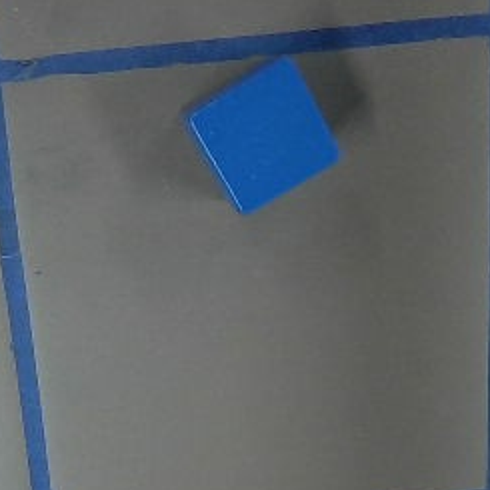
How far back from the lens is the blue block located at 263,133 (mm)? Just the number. 389
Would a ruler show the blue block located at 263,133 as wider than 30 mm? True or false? true
